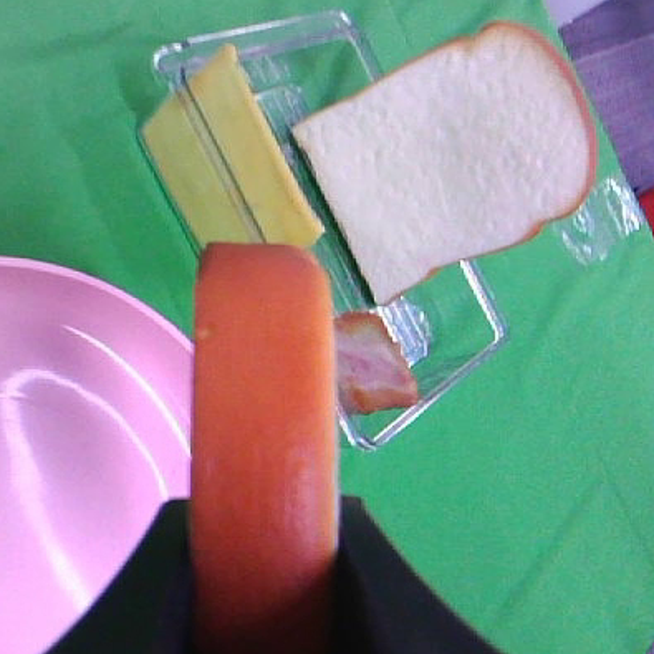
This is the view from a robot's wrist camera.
**What horizontal direction, left or right, takes the bread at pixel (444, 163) to the slice in this picture?**
Left

**Does the bread have a width below 29 cm?**
Yes

**For the slice to reach the bread, which depth direction relative to the camera is needed: farther or closer?**
Farther

**In the image, should the slice move up or down to reach the bread?**
Up

